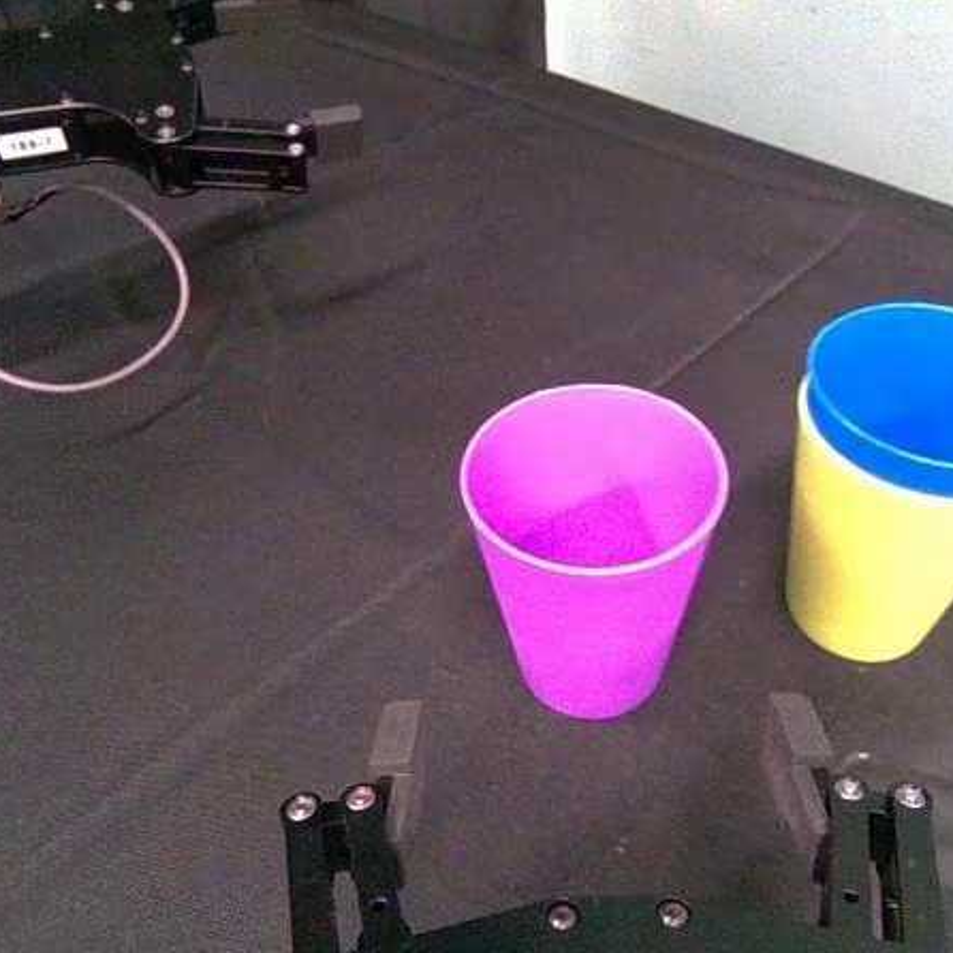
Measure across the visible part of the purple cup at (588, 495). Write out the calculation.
True span: about 8.8 cm
Opposite edges: (522, 675), (629, 386)
Apparent span = sqrt((629 - 522)^2 + (675 - 386)^2) = 308 px
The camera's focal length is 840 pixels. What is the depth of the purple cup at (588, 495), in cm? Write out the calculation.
Distance from the camera = focal length * true span / apparent span = 840 * 8.8 / 308 = 24.0 cm
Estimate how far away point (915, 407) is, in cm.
24.3
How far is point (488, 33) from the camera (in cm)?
81.4
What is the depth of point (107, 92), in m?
0.286
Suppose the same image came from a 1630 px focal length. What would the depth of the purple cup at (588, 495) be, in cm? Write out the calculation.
Distance from the camera = focal length * true span / apparent span = 1630 * 8.8 / 308 = 46.6 cm
